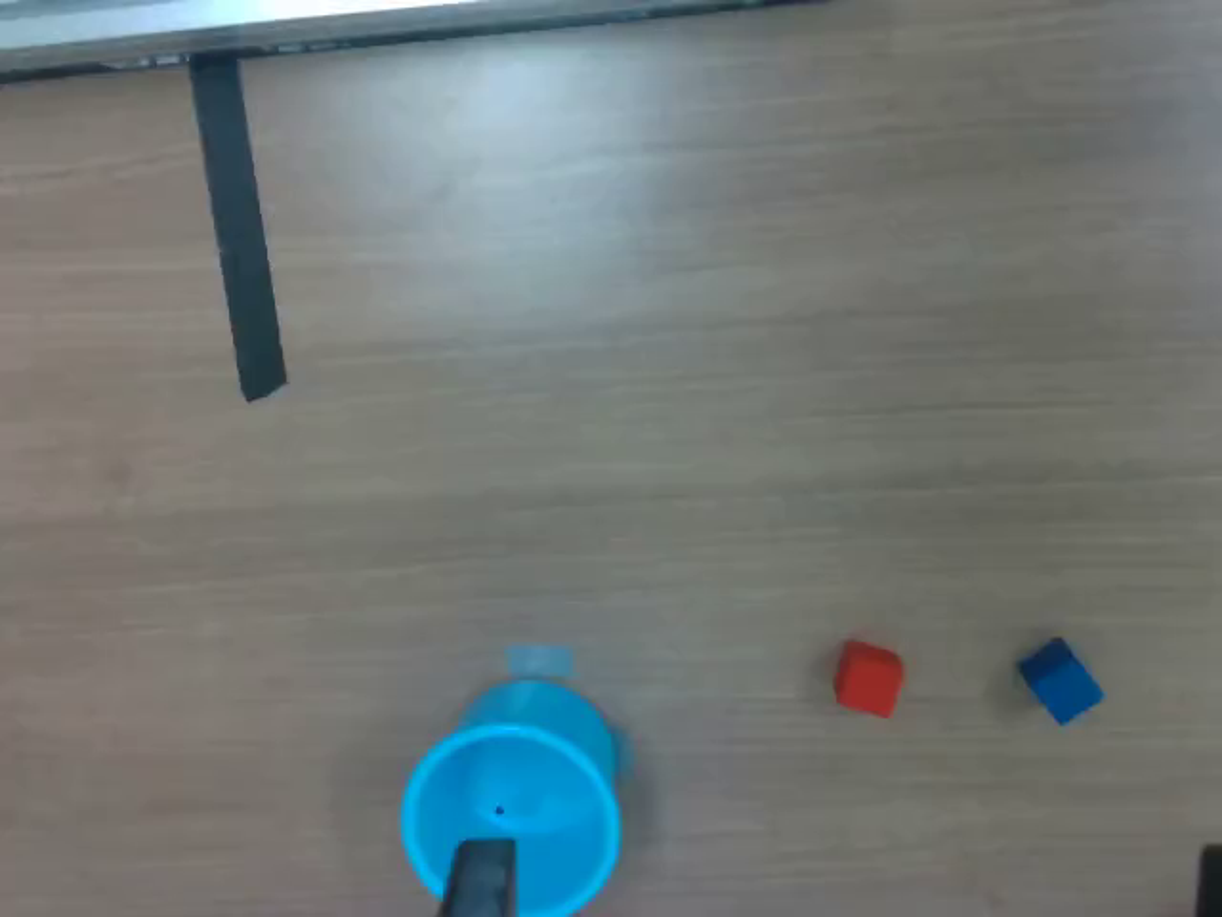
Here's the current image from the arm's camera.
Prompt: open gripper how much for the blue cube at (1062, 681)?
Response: Probably around 25 mm.

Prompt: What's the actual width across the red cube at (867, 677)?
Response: Around 32 mm across.

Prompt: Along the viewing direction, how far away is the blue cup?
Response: That's 600 mm.

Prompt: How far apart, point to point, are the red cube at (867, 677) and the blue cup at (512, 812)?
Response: About 195 mm.

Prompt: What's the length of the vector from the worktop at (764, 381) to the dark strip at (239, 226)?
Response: The distance is about 259 mm.

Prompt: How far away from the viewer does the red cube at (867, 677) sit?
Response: Looks like 549 mm.

